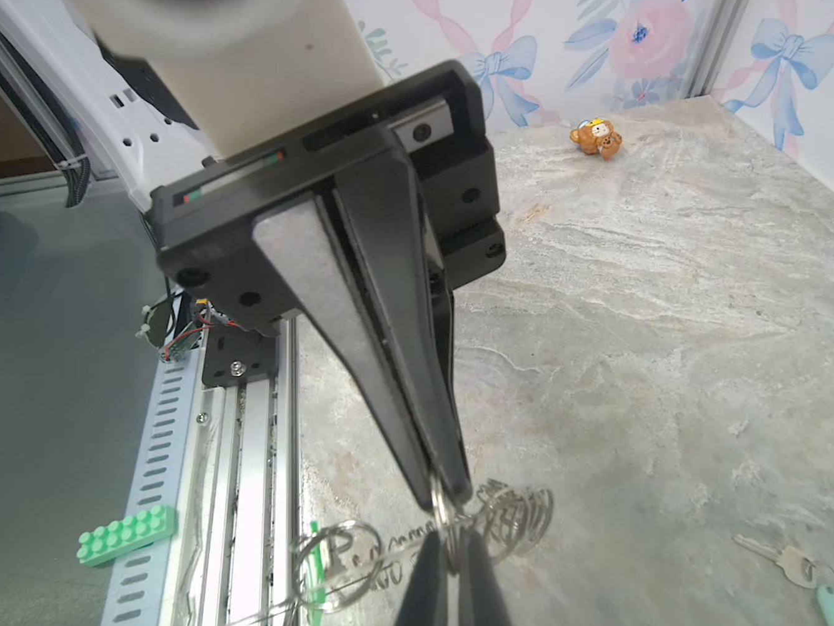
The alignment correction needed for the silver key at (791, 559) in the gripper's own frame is 24 cm to the right and 20 cm down.
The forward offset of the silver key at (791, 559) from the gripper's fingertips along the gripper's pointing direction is 14 cm.
